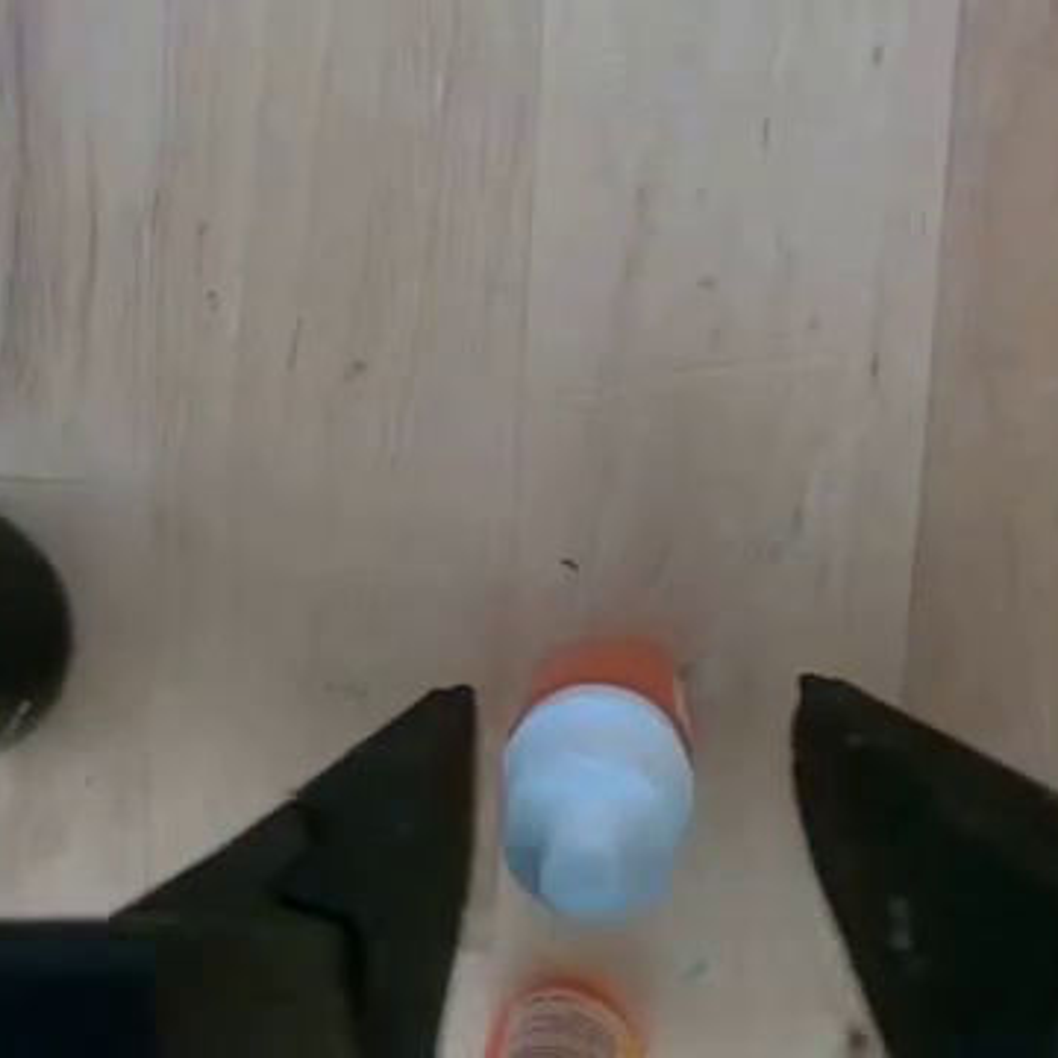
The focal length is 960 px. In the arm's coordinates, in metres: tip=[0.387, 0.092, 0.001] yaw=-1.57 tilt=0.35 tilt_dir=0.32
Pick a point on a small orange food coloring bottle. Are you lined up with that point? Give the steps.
Small orange food coloring bottle: pixel (598, 800)
Spot straight below the gripper: (627, 703)
Offset right in the image ≈ -0.002 m
Offset up in the image ≈ -0.001 m
Image right, in the arm's axes = (cos(yaw), sin(yaw)) = (cos(-1.57), sin(-1.57)) = (0.001, -1.000)
Image up, in the arm's axes = (-sin(yaw), cos(yaw)) = (1.000, 0.001)
Move = offset right × image right + offset up × image up = -0.002 × (0.001, -1.000) + (-0.001) × (1.000, 0.001) = (-0.001, 0.002) m
New position = tip + move = (0.387, 0.092) + (-0.001, 0.002) = (0.386, 0.094) m
Distance to move = √((-0.001)² + 0.002²) = 0.002 m
Lined up (within 0.02 m)? 0.002 < 0.02, so yes
